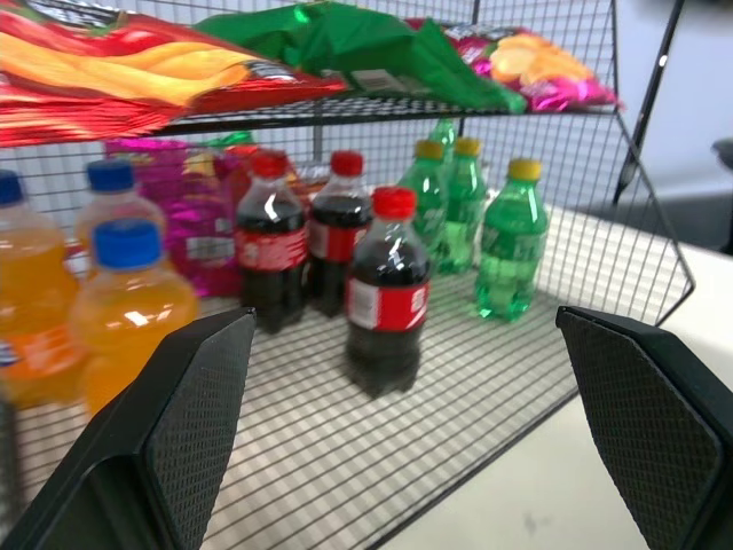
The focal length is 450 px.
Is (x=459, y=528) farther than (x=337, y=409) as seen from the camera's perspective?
No

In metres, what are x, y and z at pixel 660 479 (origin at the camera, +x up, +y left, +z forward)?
(-0.031, -0.045, 0.068)

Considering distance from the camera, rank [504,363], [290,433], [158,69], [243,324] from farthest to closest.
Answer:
1. [504,363]
2. [290,433]
3. [158,69]
4. [243,324]

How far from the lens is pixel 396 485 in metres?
0.269

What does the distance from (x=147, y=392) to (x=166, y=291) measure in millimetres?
178

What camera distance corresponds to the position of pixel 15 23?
158 mm

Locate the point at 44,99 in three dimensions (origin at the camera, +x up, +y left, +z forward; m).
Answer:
(0.057, 0.101, 0.138)

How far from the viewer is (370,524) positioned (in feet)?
0.802

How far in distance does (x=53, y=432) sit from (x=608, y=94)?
47.6 centimetres

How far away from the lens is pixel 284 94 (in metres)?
0.175

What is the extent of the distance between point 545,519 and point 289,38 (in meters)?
0.297

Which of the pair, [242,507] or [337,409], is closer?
[242,507]

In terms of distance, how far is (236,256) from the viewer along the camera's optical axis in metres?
0.391

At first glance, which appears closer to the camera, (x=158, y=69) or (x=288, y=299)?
(x=158, y=69)

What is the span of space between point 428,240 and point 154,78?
35.4cm

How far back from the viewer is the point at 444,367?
382 mm

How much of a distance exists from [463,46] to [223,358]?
1.145 feet

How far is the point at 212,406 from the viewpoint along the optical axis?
0.075m

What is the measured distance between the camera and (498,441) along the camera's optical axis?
1.009 ft

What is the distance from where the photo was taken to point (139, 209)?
0.292 meters

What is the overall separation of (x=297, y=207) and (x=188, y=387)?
0.327m

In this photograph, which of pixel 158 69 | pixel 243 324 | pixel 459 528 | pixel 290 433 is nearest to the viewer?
pixel 243 324

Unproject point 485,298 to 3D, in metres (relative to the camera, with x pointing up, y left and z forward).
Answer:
(-0.020, -0.119, 0.449)
